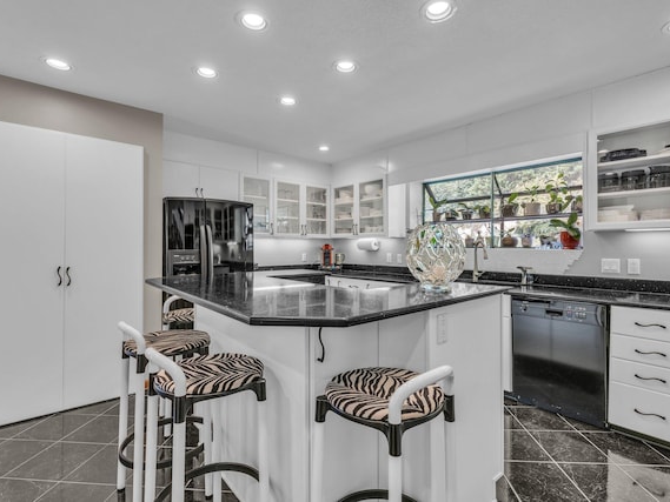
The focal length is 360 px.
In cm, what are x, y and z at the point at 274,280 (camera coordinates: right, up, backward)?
(-41, -20, -247)

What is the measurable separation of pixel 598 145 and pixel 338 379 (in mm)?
2836

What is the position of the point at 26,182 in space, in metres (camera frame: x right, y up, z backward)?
(-2.28, 0.51, -2.70)

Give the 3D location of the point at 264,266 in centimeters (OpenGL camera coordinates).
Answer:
(-97, -21, -498)

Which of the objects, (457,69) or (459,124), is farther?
(459,124)

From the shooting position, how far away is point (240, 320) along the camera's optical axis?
1.22 m

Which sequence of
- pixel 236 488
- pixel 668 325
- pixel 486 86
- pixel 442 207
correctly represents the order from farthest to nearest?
pixel 442 207 → pixel 486 86 → pixel 668 325 → pixel 236 488

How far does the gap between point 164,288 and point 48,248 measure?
57.5 inches

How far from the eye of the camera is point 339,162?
5351mm

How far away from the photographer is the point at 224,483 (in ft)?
6.50

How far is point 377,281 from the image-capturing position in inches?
167

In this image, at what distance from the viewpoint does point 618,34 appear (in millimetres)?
2147

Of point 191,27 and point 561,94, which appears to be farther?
point 561,94

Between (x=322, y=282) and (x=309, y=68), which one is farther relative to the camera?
(x=322, y=282)

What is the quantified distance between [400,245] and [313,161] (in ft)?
5.93

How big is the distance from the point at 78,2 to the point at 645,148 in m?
3.80

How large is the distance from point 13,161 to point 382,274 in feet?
12.6

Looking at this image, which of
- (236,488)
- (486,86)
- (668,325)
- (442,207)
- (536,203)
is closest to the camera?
(236,488)

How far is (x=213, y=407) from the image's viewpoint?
2104 mm

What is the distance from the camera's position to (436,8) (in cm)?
192

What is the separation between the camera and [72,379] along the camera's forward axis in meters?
2.88

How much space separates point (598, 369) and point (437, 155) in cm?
252

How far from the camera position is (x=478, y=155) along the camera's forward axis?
11.7ft
